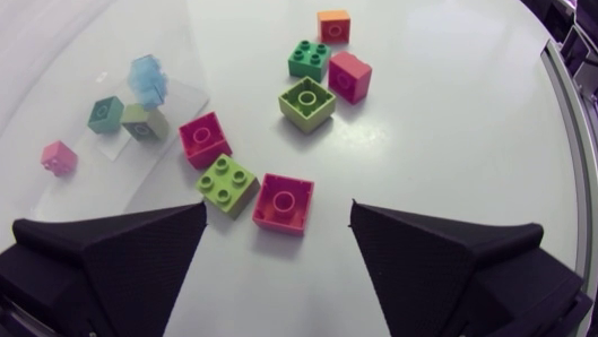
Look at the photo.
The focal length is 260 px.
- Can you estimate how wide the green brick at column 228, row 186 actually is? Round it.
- ~4 cm
